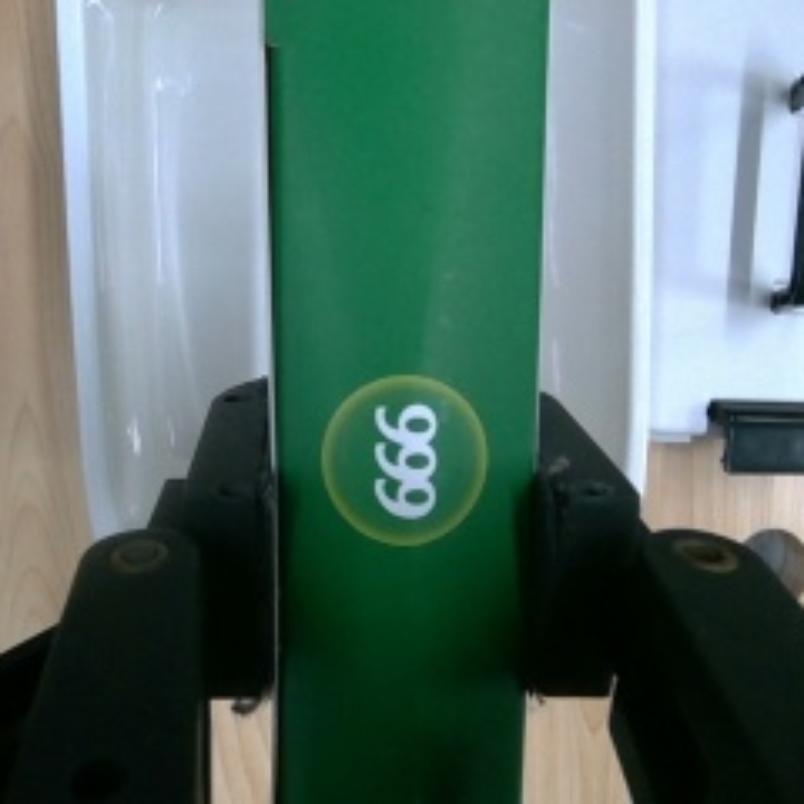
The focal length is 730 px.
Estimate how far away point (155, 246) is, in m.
0.333
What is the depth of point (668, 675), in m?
0.064
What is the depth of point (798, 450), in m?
0.346
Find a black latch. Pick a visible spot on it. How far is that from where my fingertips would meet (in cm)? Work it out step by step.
Where the fingertips would meet: pixel (377, 443), depth: about 11.2 cm
Black latch: pixel (788, 437), depth: about 34.4 cm
Forward = object depth - fingertip depth = 34.4 - 11.2 = 23.2 cm
Right of the fingertips: about 21.4 cm
Down from the fingertips: about 1.1 cm
Distance = sqrt(forward^2 + right^2 + down^2) = sqrt(23.2^2 + 21.4^2 + 1.1^2) = 31.6 cm
